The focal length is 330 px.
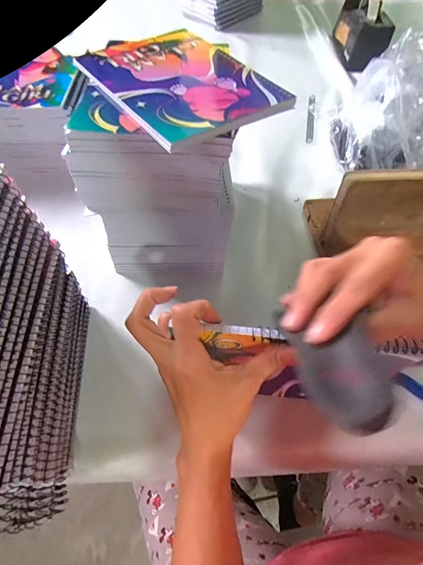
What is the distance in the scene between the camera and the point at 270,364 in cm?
24.8

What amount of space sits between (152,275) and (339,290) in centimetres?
27.9

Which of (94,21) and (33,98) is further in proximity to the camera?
(94,21)

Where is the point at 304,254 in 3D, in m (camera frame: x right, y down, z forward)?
(0.135, -0.040, 0.483)

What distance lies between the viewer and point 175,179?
1.086 feet

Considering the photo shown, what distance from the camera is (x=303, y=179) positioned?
0.558 meters

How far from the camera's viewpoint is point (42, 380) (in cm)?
26.2

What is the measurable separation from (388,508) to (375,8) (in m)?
0.915

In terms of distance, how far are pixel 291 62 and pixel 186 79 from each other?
0.584 metres

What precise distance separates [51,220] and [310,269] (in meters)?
0.501

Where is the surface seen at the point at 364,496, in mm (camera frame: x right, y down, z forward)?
(208, 289, 452)

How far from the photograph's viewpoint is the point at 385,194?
382 mm

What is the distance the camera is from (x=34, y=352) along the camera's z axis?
252 millimetres

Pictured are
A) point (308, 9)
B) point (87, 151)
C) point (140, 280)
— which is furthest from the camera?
point (308, 9)

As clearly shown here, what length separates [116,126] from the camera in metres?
0.298

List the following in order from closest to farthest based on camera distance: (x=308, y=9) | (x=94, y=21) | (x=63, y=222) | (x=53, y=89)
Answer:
1. (x=53, y=89)
2. (x=63, y=222)
3. (x=94, y=21)
4. (x=308, y=9)

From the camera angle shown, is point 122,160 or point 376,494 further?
point 376,494

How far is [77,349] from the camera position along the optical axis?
14.38 inches

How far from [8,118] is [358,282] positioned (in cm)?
52.3

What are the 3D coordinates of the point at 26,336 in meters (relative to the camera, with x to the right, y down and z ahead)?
(-0.134, 0.039, 0.242)

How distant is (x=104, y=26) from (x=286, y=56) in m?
0.460

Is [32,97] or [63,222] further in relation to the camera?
[63,222]

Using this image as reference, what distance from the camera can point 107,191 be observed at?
0.343m
